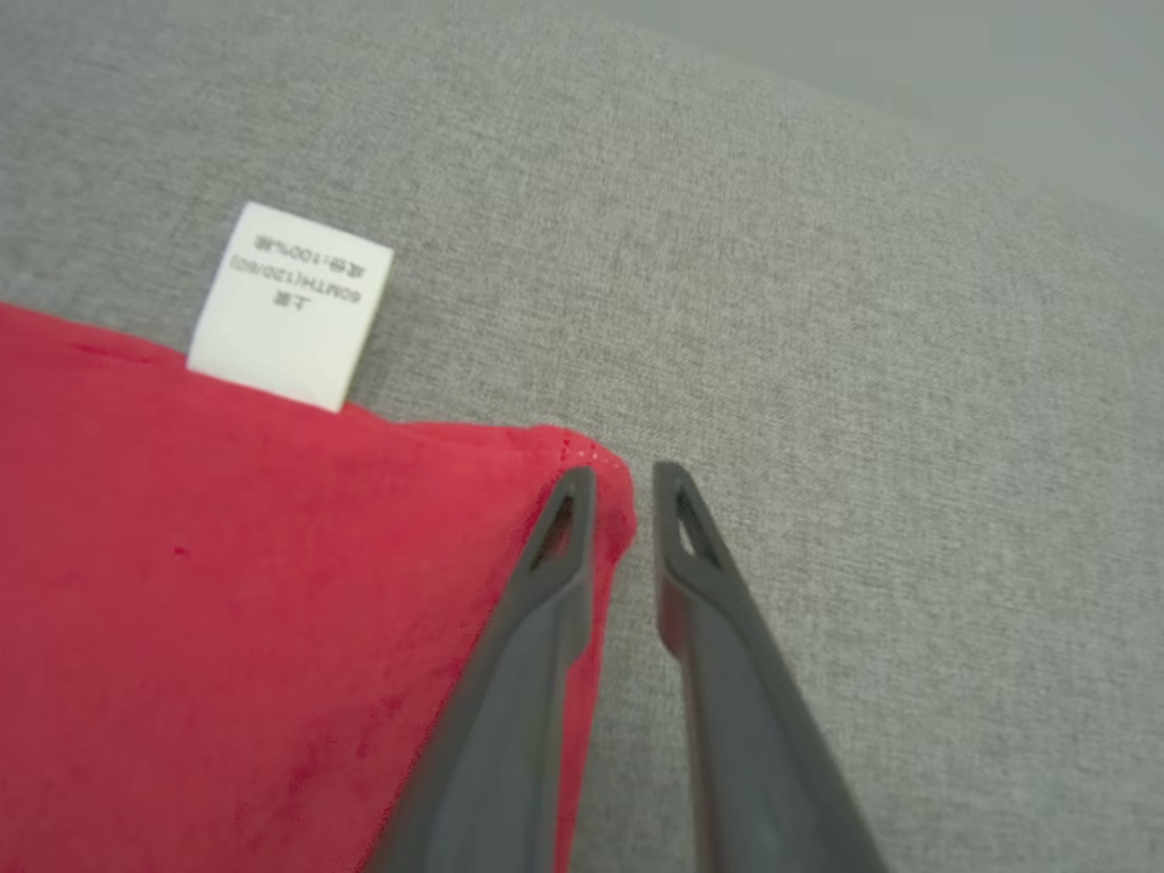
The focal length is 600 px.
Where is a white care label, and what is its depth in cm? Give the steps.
Position in the image: (296, 289)
Opposite edges: (262, 389), (318, 225)
Apparent span = sqrt((318 - 262)^2 + (389 - 225)^2) = 173 px
Real span ≈ 3.1 cm
Depth = focal length * real span / apparent span = 600 * 3.1 / 173 = 10.8 cm
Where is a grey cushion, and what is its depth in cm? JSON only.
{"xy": [1008, 420], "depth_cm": 15.9}
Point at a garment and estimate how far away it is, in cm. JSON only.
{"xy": [167, 568], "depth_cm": 9.3}
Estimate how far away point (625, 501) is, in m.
0.115
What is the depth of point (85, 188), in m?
0.119
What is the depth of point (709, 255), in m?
0.155
